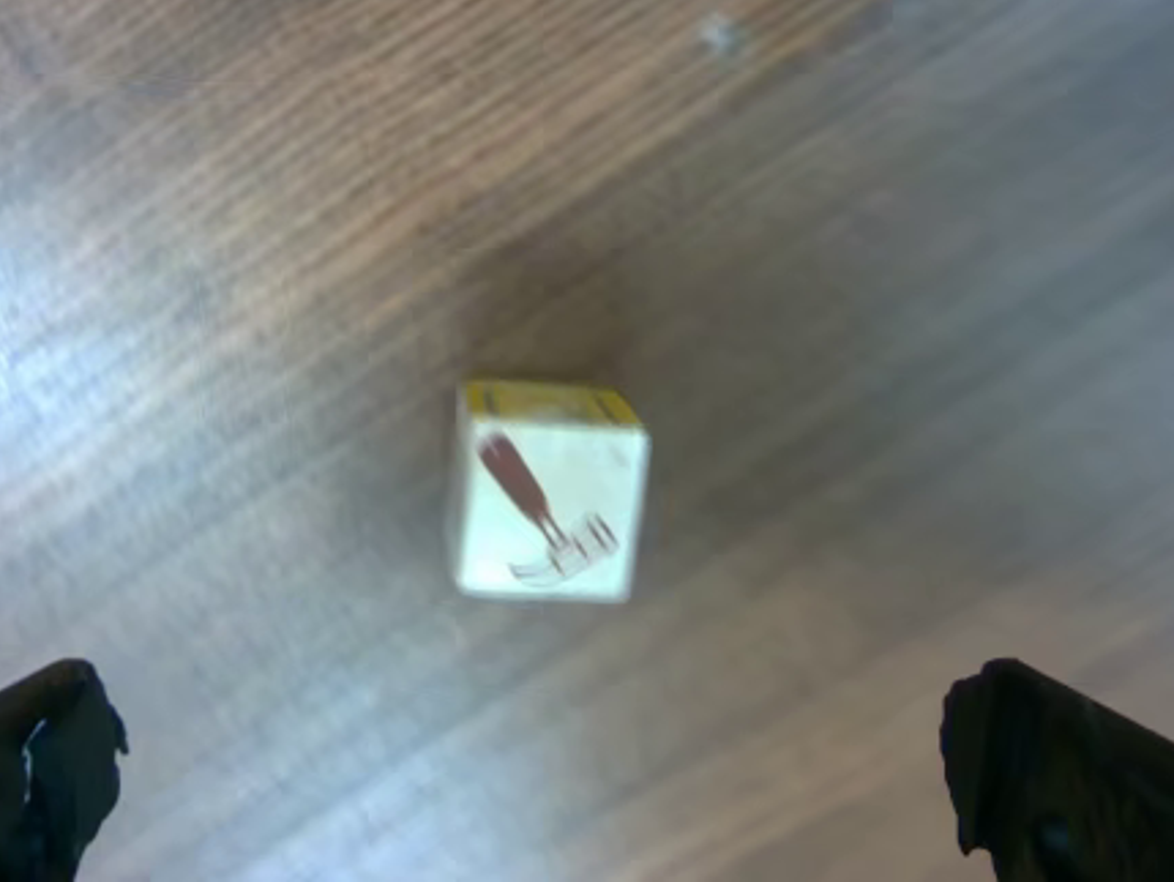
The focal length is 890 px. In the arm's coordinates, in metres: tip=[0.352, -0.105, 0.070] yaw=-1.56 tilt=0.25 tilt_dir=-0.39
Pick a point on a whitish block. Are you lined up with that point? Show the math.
Whitish block: pixel (552, 441)
Where the gripper would land: (507, 526)
Gap right in the picture ≈ 0.007 m
Gap up in the picture ≈ 0.014 m
Picture right, in the arm's axes = (cos(yaw), sin(yaw)) = (cos(-1.56), sin(-1.56)) = (0.011, -1.000)
Picture up, in the arm's axes = (-sin(yaw), cos(yaw)) = (1.000, 0.011)
Move = gap right · picture right + gap up · picture up = 0.007 · (0.011, -1.000) + 0.014 · (1.000, 0.011) = (0.014, -0.007) m
Goal = tip + move = (0.352, -0.105) + (0.014, -0.007) = (0.366, -0.112) m
Distance to move = √(0.014² + (-0.007)²) = 0.016 m
Lined up (within 0.02 m)? 0.016 < 0.02, so yes
